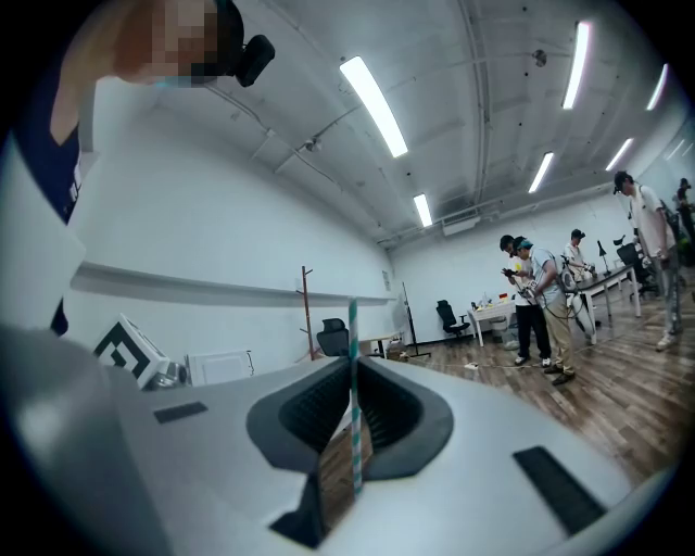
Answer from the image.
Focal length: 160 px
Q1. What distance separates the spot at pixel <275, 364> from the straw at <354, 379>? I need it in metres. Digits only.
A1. 1.67

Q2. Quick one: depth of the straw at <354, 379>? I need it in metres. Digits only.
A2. 0.10

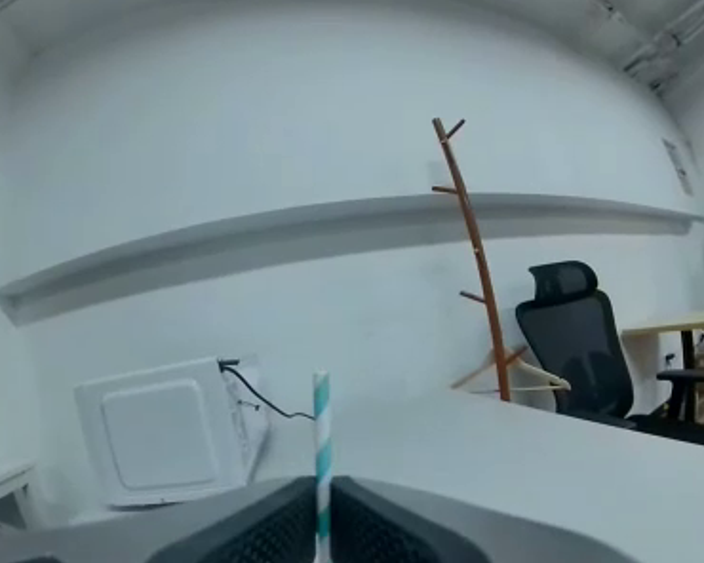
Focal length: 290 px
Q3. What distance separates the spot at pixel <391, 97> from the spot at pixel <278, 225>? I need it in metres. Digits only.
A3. 0.76

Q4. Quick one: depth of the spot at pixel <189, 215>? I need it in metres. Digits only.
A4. 0.91

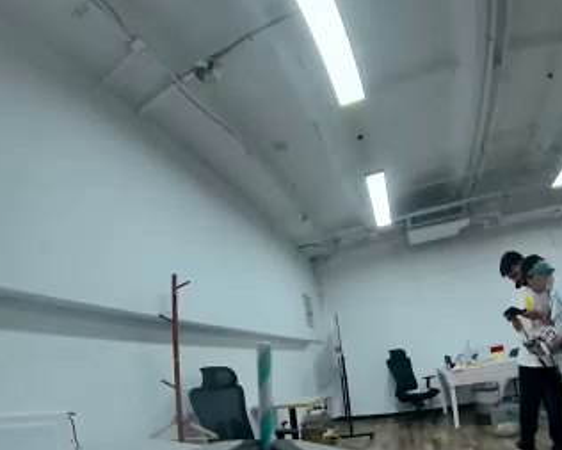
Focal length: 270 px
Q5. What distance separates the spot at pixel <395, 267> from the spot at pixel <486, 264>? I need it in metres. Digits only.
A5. 1.53

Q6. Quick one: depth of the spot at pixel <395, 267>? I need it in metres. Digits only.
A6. 4.52

